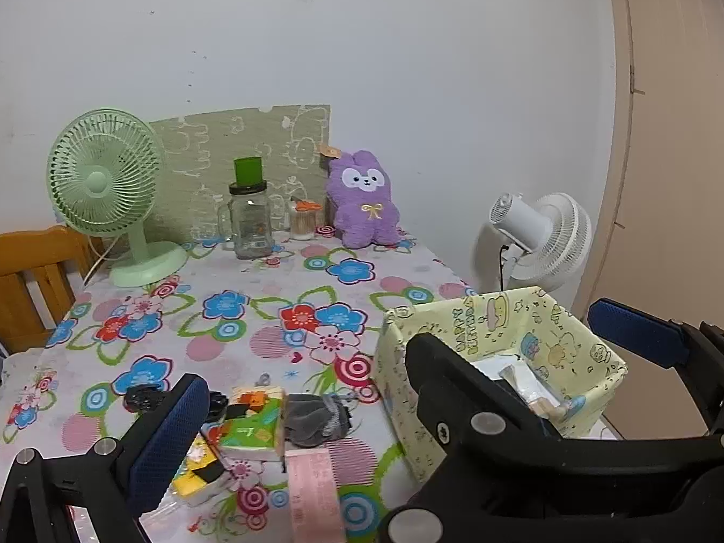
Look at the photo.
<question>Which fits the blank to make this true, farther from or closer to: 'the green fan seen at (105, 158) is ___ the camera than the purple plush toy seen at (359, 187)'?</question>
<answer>closer to</answer>
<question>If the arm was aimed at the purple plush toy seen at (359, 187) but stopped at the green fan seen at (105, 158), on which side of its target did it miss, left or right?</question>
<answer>left</answer>
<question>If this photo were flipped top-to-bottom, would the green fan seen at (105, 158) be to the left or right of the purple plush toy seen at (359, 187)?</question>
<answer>left</answer>
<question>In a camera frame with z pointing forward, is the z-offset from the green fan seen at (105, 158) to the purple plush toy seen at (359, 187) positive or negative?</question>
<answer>positive</answer>
